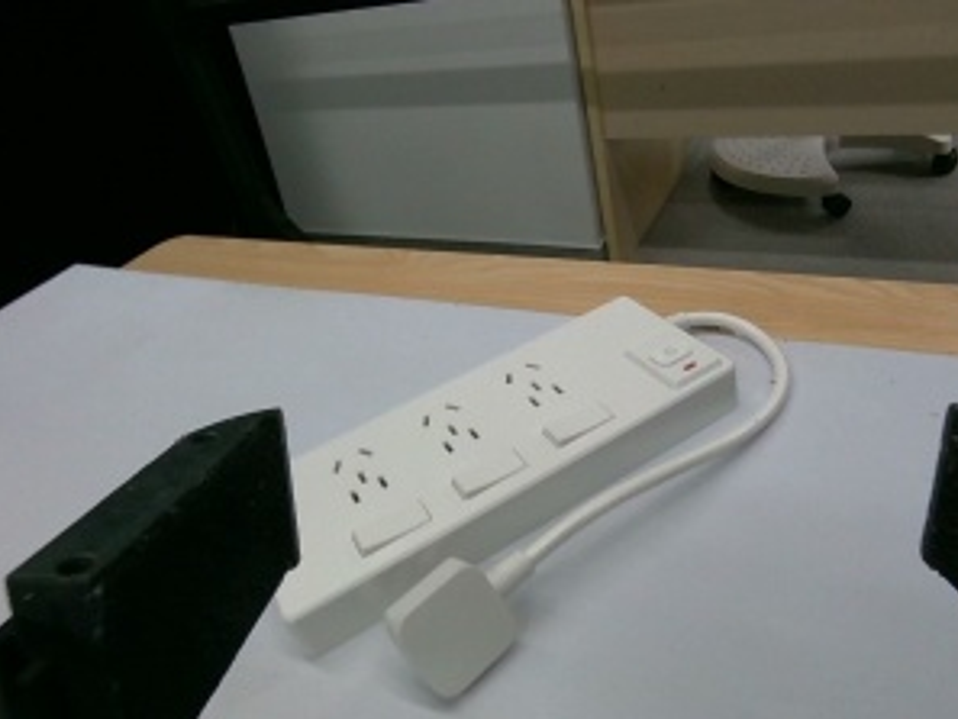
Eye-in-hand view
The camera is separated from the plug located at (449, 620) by 233 mm.
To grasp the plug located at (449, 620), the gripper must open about 42 mm.
